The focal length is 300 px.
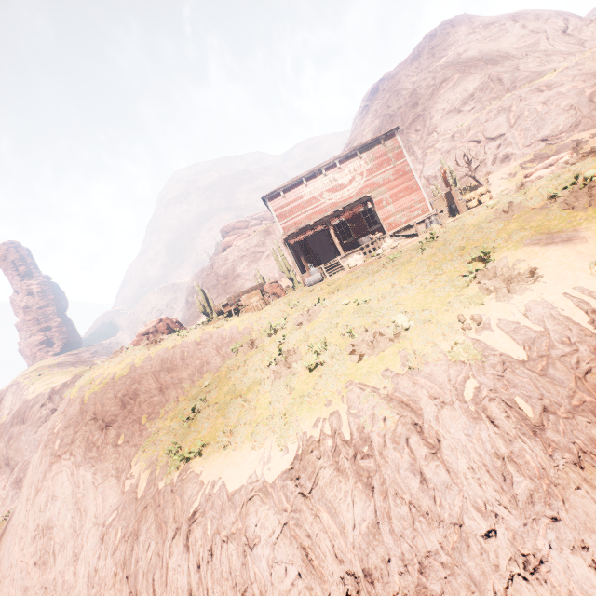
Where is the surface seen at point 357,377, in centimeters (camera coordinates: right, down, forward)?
(145, 195, 730)

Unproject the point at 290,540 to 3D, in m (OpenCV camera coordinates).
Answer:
(-0.15, 4.52, 5.55)

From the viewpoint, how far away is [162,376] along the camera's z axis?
14000 mm

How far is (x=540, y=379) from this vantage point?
5.26m

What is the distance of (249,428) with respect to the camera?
27.1 ft

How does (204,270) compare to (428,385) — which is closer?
(428,385)

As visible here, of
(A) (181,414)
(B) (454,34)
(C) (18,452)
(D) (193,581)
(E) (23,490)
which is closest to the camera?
(D) (193,581)

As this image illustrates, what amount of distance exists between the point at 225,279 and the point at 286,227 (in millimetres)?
36632

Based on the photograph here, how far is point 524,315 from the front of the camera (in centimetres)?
624

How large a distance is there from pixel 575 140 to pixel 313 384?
1094 inches

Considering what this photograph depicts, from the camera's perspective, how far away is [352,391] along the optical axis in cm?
702

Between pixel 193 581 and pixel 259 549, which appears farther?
pixel 193 581

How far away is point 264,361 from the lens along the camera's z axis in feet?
38.6

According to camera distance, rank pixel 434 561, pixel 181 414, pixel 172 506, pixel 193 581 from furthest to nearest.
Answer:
pixel 181 414 → pixel 172 506 → pixel 193 581 → pixel 434 561

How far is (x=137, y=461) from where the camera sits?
34.3 ft

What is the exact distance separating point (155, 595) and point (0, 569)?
9128 millimetres

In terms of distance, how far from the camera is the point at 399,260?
41.1 ft

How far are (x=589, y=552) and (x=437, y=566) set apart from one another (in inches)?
79.9

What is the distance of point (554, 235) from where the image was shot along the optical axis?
807 cm

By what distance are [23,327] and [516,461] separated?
83.8 m

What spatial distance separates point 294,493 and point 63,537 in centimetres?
866

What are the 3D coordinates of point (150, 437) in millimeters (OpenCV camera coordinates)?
(-5468, 5157, 11039)

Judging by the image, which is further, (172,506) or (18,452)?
(18,452)
